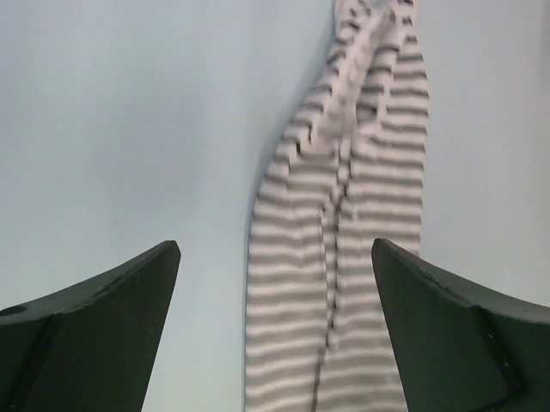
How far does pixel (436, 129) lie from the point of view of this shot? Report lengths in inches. 13.3
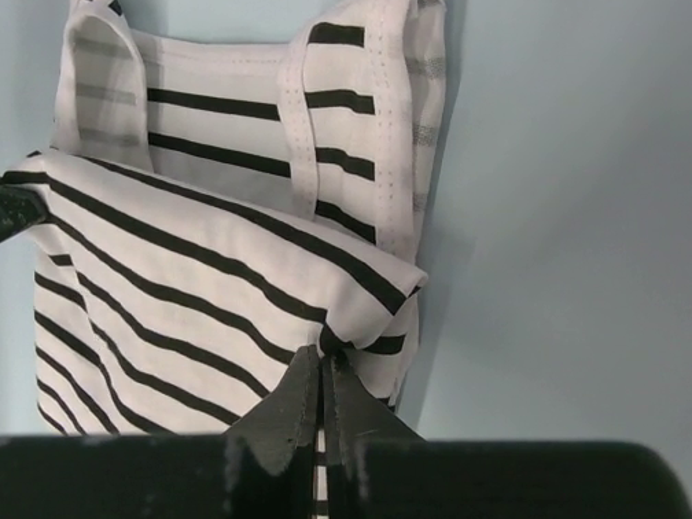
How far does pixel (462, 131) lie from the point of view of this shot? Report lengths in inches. 6.3
